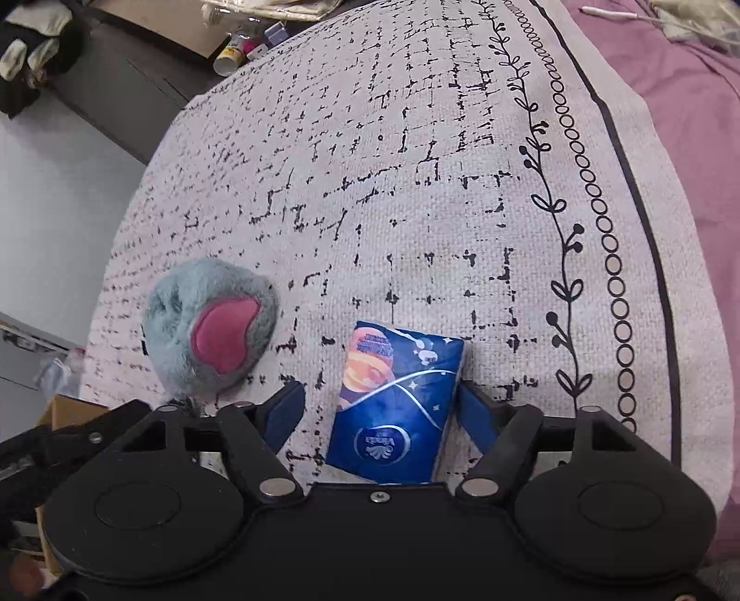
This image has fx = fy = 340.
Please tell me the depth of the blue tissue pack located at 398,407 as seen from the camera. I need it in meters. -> 0.13 meters, roughly.
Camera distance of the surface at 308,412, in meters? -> Roughly 0.18 meters.
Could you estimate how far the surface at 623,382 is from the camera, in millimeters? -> Estimated at 126 millimeters.
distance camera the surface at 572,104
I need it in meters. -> Somewhere near 0.18 meters.
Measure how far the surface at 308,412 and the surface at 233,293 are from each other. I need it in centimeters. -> roughly 8 centimeters
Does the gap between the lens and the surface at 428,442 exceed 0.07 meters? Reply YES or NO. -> YES
